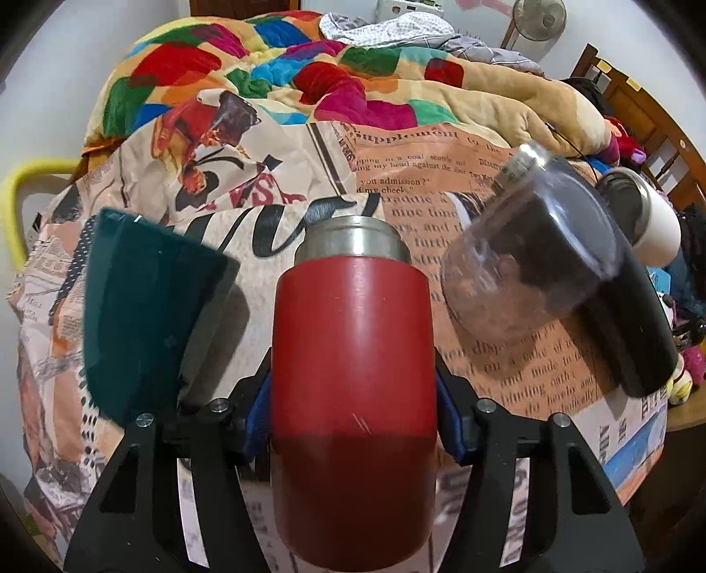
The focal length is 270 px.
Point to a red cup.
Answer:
[353, 353]

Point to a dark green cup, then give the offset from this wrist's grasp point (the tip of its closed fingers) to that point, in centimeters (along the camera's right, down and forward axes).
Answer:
[141,309], offset (-7.1, -2.6, -6.0)

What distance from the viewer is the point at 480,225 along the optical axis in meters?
0.119

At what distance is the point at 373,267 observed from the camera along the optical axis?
8.6 cm

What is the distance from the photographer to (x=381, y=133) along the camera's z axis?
1.028 feet

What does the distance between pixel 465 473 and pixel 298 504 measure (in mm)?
96

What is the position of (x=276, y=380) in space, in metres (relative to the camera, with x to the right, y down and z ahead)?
(-0.025, 0.031, 0.082)

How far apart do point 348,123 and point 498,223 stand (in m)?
0.278

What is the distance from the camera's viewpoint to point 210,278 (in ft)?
0.291

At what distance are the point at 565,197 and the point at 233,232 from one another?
0.565ft

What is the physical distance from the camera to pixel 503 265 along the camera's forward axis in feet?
0.336

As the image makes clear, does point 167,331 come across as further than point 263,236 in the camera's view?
No

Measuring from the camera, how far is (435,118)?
36.7 centimetres

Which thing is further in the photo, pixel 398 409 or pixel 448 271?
pixel 448 271

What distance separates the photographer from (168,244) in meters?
0.073

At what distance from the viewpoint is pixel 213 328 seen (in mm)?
108

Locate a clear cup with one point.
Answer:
(525, 265)

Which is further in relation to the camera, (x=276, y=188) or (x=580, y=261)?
(x=276, y=188)

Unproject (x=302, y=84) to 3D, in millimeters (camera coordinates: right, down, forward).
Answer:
(-90, -354, 381)
